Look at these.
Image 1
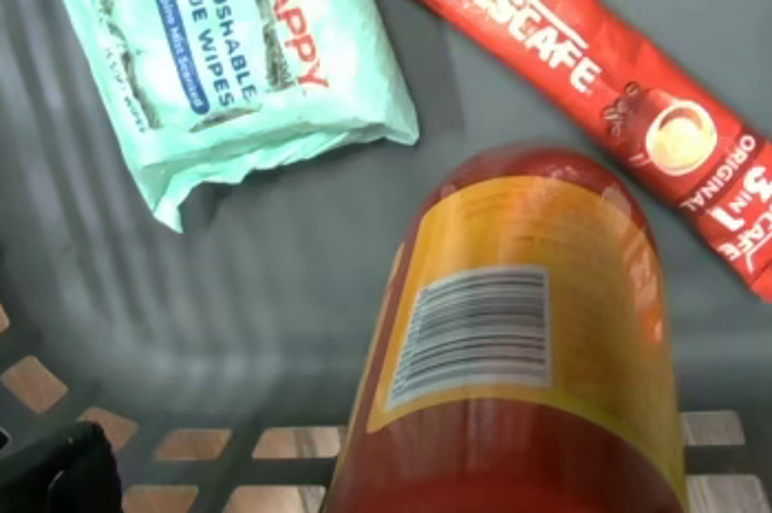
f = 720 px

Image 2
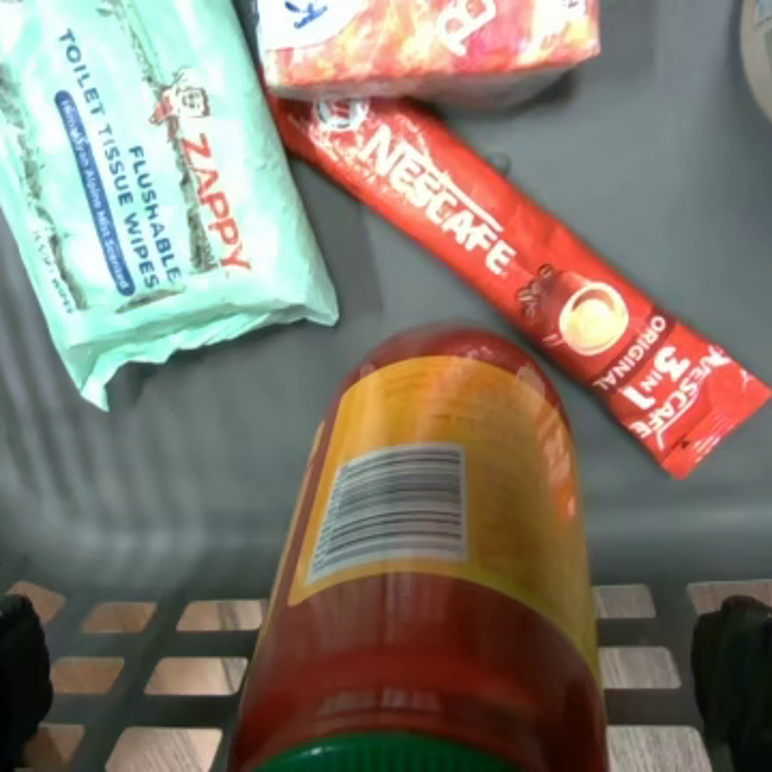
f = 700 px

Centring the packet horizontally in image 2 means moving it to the left.
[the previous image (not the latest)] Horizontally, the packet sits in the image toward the right.
